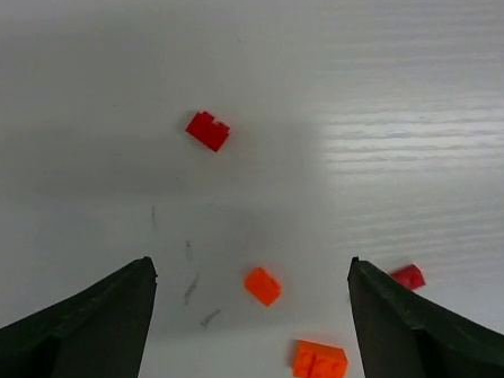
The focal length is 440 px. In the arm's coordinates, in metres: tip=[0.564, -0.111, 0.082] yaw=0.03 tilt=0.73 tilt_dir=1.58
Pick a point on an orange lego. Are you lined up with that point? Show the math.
Orange lego: at (259, 283)
Spot straight below the gripper: (253, 234)
Gap right in the picture: about 0.003 m
Gap up in the picture: about -0.023 m
Picture right, in the arm's axes = (cos(yaw), sin(yaw)) = (cos(0.03), sin(0.03)) = (1.000, 0.030)
Picture up, in the arm's axes = (-sin(yaw), cos(yaw)) = (-0.030, 1.000)
Move = gap right * picture right + gap up * picture up = 0.003 * (1.000, 0.030) + (-0.023) * (-0.030, 1.000) = (0.004, -0.023) m
Goal = tip + move = (0.564, -0.111) + (0.004, -0.023) = (0.568, -0.134) m
Distance to move = sqrt(0.004^2 + (-0.023)^2) = 0.023 m
Lined up (within 0.02 m)? 0.023 >= 0.02, so no
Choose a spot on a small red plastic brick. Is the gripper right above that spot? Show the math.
Small red plastic brick: at (210, 131)
Spot straight below the gripper: (253, 234)
Gap right in the picture: about -0.017 m
Gap up in the picture: about 0.048 m
Picture right, in the arm's axes = (cos(yaw), sin(yaw)) = (cos(0.03), sin(0.03)) = (1.000, 0.030)
Picture up, in the arm's axes = (-sin(yaw), cos(yaw)) = (-0.030, 1.000)
Move = gap right * picture right + gap up * picture up = -0.017 * (1.000, 0.030) + 0.048 * (-0.030, 1.000) = (-0.018, 0.047) m
Goal = tip + move = (0.564, -0.111) + (-0.018, 0.047) = (0.546, -0.064) m
Distance to move = sqrt((-0.018)^2 + 0.047^2) = 0.050 m
Lined up (within 0.02 m)? 0.050 >= 0.02, so no
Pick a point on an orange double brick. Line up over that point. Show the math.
Orange double brick: at (319, 365)
Spot straight below the gripper: (253, 234)
Gap right in the picture: about 0.031 m
Gap up in the picture: about -0.063 m
Picture right, in the arm's axes = (cos(yaw), sin(yaw)) = (cos(0.03), sin(0.03)) = (1.000, 0.030)
Picture up, in the arm's axes = (-sin(yaw), cos(yaw)) = (-0.030, 1.000)
Move = gap right * picture right + gap up * picture up = 0.031 * (1.000, 0.030) + (-0.063) * (-0.030, 1.000) = (0.033, -0.062) m
Goal = tip + move = (0.564, -0.111) + (0.033, -0.062) = (0.597, -0.173) m
Distance to move = sqrt(0.033^2 + (-0.062)^2) = 0.070 m
Lined up before the move (within 0.02 m)? 0.070 >= 0.02, so no
